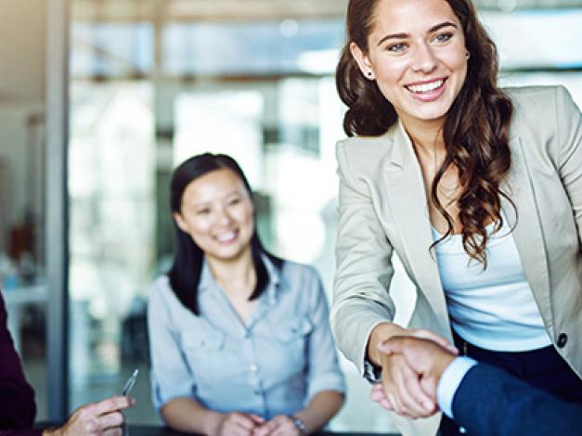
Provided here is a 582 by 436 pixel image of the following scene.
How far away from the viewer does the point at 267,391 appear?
2.53m

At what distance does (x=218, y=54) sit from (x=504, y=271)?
233 inches

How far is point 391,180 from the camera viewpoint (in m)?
1.90

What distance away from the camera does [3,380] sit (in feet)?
6.97

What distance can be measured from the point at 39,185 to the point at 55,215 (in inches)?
259

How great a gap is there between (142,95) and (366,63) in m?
5.59

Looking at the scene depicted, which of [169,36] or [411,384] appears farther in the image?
[169,36]

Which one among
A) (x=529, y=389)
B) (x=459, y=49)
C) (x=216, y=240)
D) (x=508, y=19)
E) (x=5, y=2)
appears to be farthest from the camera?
(x=5, y=2)

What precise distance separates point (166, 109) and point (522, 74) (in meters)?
2.98

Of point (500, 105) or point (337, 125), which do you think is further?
point (337, 125)

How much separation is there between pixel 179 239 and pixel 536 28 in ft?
15.1

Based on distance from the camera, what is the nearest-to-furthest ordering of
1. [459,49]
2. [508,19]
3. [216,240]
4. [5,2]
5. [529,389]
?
[529,389]
[459,49]
[216,240]
[508,19]
[5,2]

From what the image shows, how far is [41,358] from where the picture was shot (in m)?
8.00

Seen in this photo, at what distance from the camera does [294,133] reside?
687 centimetres

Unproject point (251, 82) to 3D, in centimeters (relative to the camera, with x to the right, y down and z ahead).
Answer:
(-34, -118, 728)

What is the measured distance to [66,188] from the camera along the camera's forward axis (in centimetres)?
404

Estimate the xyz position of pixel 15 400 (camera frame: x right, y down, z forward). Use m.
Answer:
(-0.68, 0.45, 2.10)

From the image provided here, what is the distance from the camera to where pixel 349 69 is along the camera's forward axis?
6.56 feet

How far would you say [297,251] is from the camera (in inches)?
261

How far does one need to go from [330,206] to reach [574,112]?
15.7 ft

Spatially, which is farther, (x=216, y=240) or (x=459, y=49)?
(x=216, y=240)

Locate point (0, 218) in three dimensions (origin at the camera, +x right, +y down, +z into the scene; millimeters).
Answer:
(-3450, 6, 10193)

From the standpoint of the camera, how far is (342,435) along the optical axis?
2049mm
